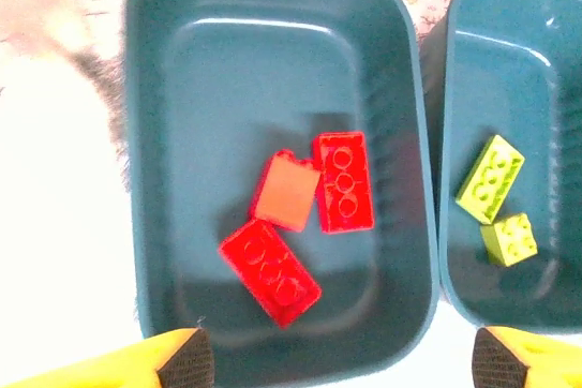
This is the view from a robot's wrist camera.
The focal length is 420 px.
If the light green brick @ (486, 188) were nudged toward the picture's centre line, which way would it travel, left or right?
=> left
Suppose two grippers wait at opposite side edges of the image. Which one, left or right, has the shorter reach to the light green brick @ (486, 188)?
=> right
